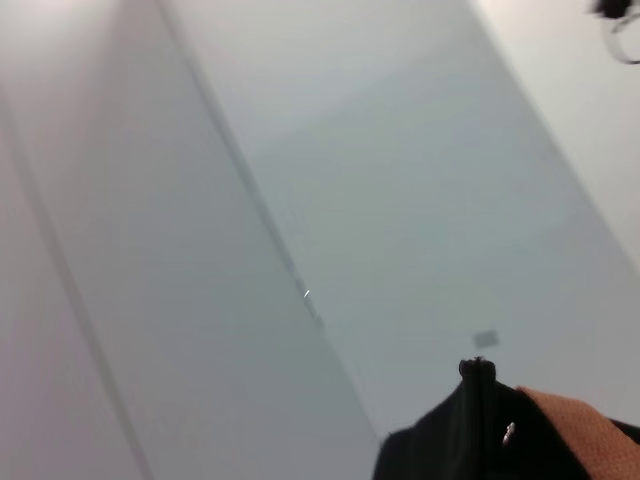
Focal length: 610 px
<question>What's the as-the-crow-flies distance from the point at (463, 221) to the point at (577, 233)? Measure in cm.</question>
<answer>Looks like 14.5 centimeters.</answer>
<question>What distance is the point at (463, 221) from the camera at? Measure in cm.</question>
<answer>85.0 centimeters.</answer>
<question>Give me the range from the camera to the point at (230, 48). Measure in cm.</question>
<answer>Somewhere near 100.5 centimeters.</answer>
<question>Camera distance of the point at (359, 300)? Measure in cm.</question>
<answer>Maybe 89.2 centimeters.</answer>
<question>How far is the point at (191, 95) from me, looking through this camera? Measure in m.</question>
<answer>The depth is 0.998 meters.</answer>
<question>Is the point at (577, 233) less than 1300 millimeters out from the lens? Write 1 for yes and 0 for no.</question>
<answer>1</answer>
